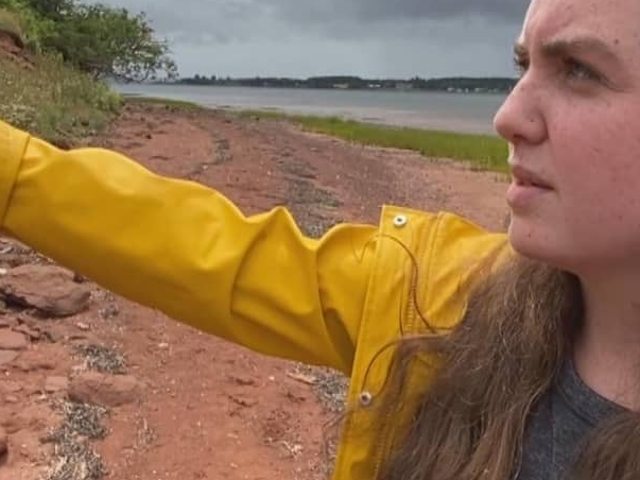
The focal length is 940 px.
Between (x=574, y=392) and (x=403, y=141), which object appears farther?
(x=403, y=141)

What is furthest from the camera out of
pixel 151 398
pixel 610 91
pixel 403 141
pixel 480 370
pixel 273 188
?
pixel 403 141

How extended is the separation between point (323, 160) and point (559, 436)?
59.4 feet

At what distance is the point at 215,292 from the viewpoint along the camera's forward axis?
4.46 ft

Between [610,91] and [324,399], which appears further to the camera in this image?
[324,399]

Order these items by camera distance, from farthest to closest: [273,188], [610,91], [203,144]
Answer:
1. [203,144]
2. [273,188]
3. [610,91]

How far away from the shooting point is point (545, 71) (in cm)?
112

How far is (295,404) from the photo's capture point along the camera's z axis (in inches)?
186

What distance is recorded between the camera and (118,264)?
136 centimetres

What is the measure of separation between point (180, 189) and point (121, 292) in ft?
0.57

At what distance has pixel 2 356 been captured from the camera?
4.49 meters

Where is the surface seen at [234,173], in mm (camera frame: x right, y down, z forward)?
(-1141, -878, 12760)

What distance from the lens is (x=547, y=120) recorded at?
1.11m

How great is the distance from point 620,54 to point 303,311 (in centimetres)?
57

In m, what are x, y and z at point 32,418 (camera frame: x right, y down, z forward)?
(-1.19, 0.74, 3.92)

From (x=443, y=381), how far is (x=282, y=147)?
19598mm

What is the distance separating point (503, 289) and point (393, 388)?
0.70ft

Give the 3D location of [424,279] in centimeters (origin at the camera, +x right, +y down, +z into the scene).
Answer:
(16, 6, 139)

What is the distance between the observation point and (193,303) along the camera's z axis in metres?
1.38

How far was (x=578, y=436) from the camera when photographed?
4.08 feet

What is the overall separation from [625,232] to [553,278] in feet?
0.75

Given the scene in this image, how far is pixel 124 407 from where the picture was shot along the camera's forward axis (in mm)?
4275
